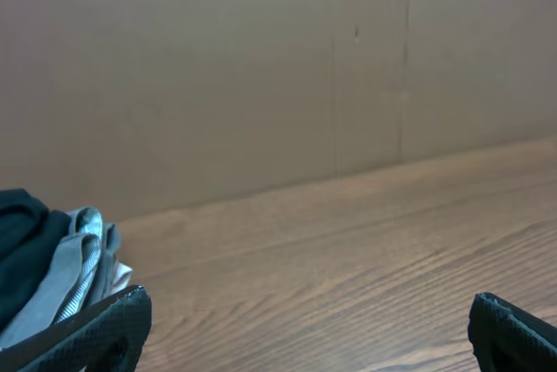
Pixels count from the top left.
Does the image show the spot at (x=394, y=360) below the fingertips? yes
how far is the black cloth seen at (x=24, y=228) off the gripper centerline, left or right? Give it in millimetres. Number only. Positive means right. -282
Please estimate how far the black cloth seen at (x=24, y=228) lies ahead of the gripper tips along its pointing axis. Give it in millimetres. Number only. 202
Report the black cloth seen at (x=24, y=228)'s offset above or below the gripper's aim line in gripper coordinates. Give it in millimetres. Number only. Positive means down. 108
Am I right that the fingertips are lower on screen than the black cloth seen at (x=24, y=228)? yes
